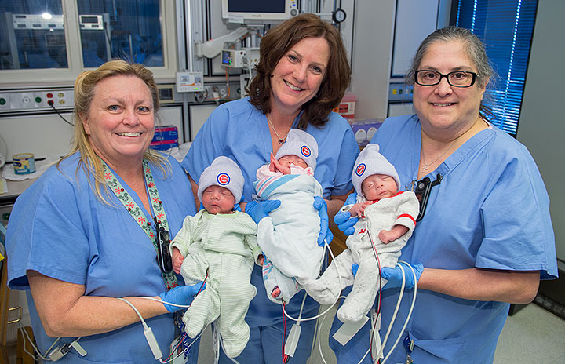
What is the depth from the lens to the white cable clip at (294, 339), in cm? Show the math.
Opposite edges: (298, 322), (287, 355)
Real span across the line of sight ≈ 11.9 cm
Apparent span = sqrt((298 - 287)^2 + (355 - 322)^2) = 35 px
Focal length ≈ 410 px
Distance from the camera = focal length * real span / apparent span = 410 * 11.9 / 35 = 139.4 cm
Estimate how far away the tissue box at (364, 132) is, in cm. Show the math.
Opposite edges: (349, 123), (382, 123)
Real span across the line of sight ≈ 27.3 cm
Apparent span = 382 - 349 = 33 px
Distance from the camera = focal length * real span / apparent span = 410 * 27.3 / 33 = 339.2 cm
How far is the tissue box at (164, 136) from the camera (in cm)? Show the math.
Opposite edges: (150, 144), (178, 144)
Real span across the line of sight ≈ 22.2 cm
Apparent span = 178 - 150 = 28 px
Distance from the camera = focal length * real span / apparent span = 410 * 22.2 / 28 = 325.1 cm
